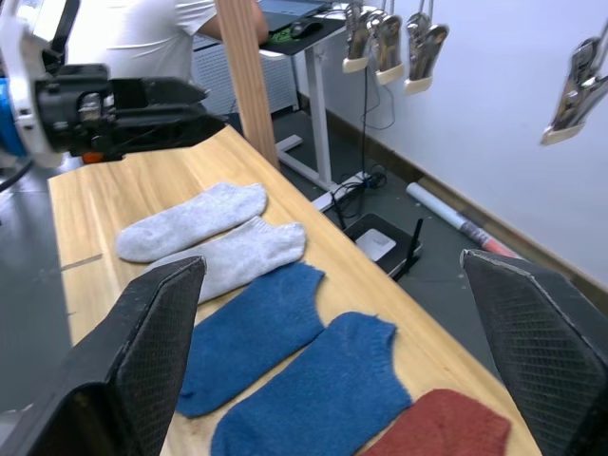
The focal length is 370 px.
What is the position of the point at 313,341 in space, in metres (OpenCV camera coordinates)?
(0.009, 0.103, 0.333)

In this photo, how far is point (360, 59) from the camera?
1.026 ft

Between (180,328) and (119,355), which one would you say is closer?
(119,355)

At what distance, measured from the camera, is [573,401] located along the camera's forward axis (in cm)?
6.3

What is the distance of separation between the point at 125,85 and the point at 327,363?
0.863 feet

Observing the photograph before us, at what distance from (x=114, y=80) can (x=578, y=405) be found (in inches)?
10.62

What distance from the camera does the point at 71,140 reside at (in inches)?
9.34

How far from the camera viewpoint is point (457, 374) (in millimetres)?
305

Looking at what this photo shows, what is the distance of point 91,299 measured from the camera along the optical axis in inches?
15.34

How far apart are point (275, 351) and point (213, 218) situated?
20.2cm

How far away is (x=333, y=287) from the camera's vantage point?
0.380m

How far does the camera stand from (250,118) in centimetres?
59.1

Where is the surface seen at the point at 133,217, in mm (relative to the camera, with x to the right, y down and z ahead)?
(-227, -13, 490)

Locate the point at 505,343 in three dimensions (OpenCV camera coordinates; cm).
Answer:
(4.6, 2.6, 8.3)

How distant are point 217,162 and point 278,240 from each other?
21.8cm

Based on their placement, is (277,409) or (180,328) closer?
(180,328)

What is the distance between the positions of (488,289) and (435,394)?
0.234 m

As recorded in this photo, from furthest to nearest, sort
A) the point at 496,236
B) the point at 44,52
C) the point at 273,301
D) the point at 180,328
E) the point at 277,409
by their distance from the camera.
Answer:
the point at 496,236 → the point at 273,301 → the point at 277,409 → the point at 44,52 → the point at 180,328

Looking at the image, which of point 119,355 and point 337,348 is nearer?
point 119,355

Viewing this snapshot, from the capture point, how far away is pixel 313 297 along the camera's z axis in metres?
0.368

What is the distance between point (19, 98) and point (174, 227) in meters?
0.255

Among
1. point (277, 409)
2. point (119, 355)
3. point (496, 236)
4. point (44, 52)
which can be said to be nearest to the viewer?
point (119, 355)

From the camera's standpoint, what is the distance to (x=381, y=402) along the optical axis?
290 mm
